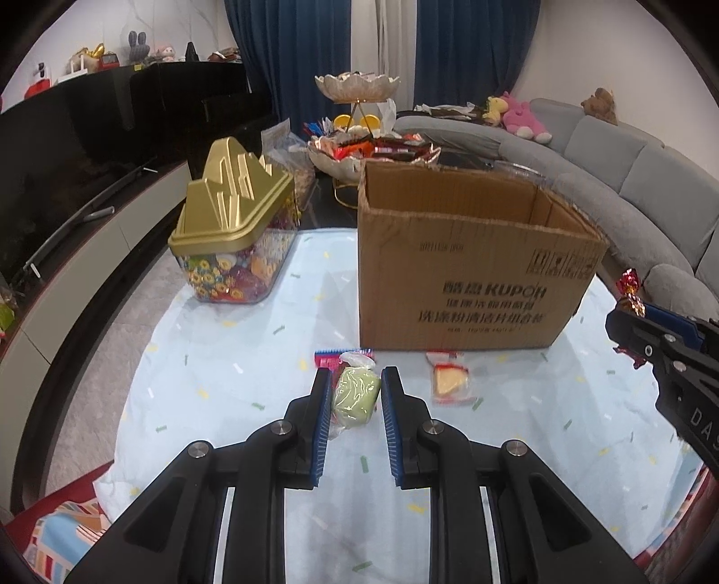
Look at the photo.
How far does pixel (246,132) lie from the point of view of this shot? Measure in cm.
Roughly 154.7 cm.
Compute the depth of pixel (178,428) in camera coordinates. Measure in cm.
Close to 21.2 cm.
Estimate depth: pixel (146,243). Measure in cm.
Roughly 105.5 cm from the viewpoint.
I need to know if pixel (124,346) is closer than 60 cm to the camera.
Nope
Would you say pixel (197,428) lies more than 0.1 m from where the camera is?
Yep
